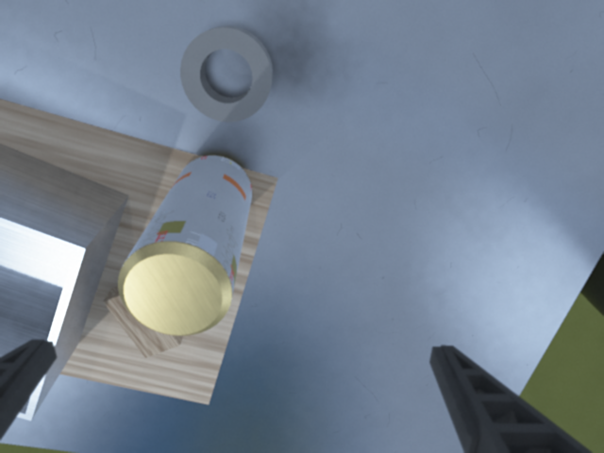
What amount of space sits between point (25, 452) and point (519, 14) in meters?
1.677

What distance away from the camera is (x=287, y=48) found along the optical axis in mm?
294

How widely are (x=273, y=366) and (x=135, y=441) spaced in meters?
0.165

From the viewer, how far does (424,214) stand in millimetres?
348

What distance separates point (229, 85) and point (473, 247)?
0.720ft

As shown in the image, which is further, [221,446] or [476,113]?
[221,446]

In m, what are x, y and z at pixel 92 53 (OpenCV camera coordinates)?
(-0.132, -0.110, 0.293)

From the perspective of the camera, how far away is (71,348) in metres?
0.366

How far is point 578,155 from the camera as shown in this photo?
33.0 centimetres

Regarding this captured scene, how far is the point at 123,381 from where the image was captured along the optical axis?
414 millimetres

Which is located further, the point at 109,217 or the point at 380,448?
the point at 380,448

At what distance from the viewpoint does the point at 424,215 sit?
349mm

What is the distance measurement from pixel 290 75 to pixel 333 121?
0.042 m

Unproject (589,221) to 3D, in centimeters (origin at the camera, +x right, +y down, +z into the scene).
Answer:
(22.0, -0.4, 35.4)

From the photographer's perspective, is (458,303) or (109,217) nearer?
(109,217)

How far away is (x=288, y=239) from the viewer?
355 millimetres

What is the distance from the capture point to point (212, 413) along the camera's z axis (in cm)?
43.6

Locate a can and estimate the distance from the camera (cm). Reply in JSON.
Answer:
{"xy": [190, 250], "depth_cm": 20.6}
